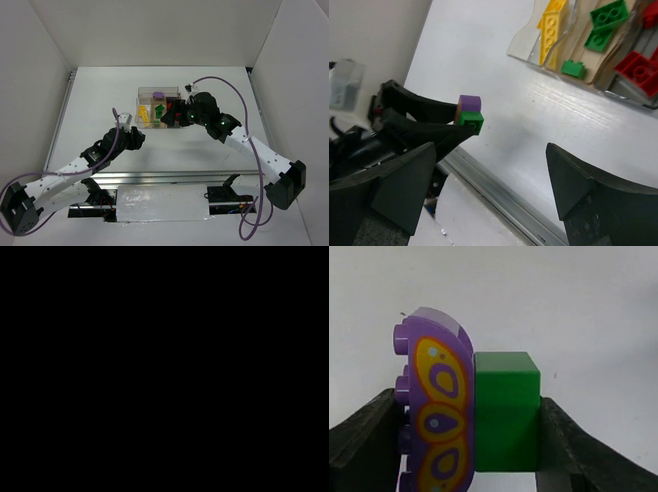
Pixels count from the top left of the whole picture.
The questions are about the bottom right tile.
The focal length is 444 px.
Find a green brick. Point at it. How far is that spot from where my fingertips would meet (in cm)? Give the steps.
Where the fingertips would meet: pixel (467, 405), depth ≈ 14.9 cm
Green brick: pixel (506, 410), depth ≈ 13.1 cm
Ahead = object depth - fingertip depth = 13.1 - 14.9 = -1.8 cm
Right of the fingertips ≈ 1.2 cm
Down from the fingertips ≈ 0.0 cm
Straight-line distance = √(ahead² + right² + down²) = √((-1.8)² + 1.2² + 0.0²) = 2.2 cm
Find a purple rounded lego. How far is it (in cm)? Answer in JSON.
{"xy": [431, 425], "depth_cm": 12.9}
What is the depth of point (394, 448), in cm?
13.2
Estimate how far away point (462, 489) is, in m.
0.134
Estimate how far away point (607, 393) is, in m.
0.320
